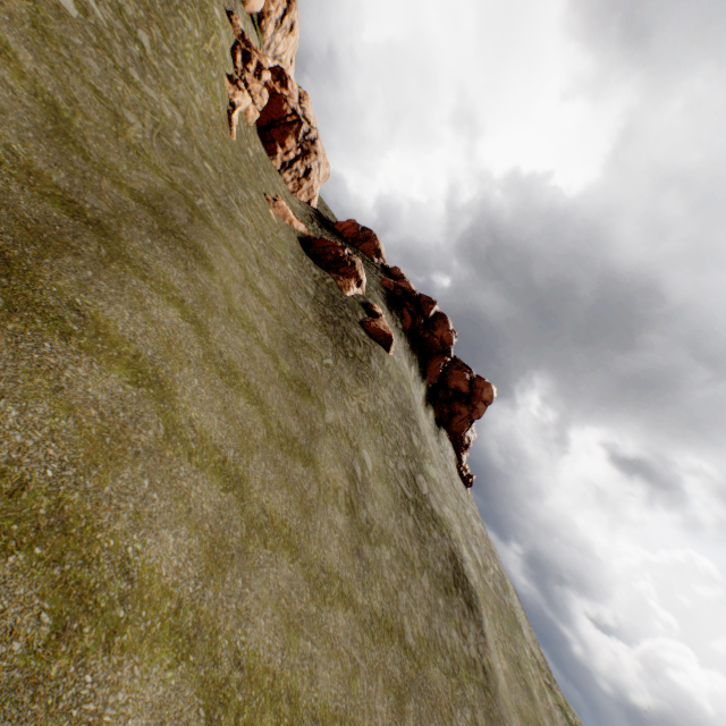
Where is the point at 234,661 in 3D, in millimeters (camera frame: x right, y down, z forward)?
(-2281, 5294, 6430)

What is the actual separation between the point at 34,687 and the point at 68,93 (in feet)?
45.6

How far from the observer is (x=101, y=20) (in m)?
14.0

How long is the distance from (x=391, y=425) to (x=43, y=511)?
18.6m

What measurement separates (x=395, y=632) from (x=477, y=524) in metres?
24.7

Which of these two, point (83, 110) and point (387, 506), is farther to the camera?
point (387, 506)

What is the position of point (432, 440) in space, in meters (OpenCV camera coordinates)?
(6.38, 7.10, 33.19)

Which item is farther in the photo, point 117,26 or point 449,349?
point 449,349

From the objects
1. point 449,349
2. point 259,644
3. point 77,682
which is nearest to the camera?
point 77,682

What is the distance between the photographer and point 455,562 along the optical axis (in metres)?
19.7

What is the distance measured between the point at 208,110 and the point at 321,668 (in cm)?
2675

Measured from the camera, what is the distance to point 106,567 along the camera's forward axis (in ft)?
15.8

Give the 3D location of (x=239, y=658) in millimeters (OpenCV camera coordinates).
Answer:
(-2230, 5355, 6578)

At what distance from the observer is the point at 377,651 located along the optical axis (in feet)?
37.6

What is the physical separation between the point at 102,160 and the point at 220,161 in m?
11.2

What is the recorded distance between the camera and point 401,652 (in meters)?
12.5

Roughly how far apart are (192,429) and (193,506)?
1.59 m

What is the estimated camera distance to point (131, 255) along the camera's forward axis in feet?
28.4

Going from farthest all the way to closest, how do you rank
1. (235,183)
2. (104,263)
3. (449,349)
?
(449,349)
(235,183)
(104,263)

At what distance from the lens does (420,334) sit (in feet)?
115

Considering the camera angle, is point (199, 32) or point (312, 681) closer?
point (312, 681)

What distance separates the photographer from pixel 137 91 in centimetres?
1439

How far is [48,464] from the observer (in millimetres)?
4730
